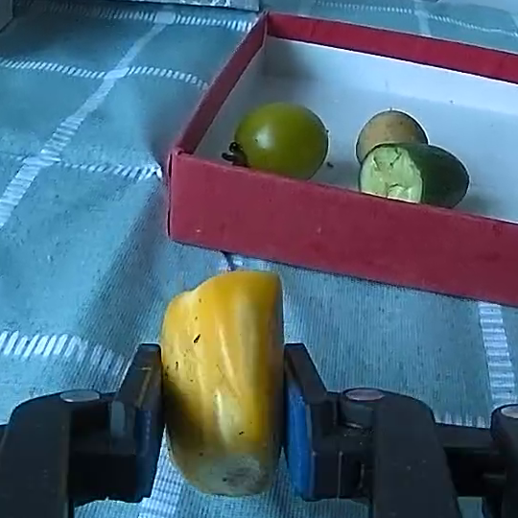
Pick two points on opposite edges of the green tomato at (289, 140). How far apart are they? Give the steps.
Physical span ≈ 3.6 cm
Edge pixels: (237, 127), (327, 150)
Span in the image = √((327 - 237)² + (150 - 127)²) = 93 px
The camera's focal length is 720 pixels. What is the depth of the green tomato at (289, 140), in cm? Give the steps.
Depth = focal length × physical span / span in the image = 720 × 3.6 / 93 = 27.9 cm
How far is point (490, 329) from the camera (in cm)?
22.3
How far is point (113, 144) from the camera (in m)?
0.310
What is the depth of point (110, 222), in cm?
25.7
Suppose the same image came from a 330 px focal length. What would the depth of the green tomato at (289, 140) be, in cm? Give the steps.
Depth = focal length × physical span / span in the image = 330 × 3.6 / 93 = 12.8 cm
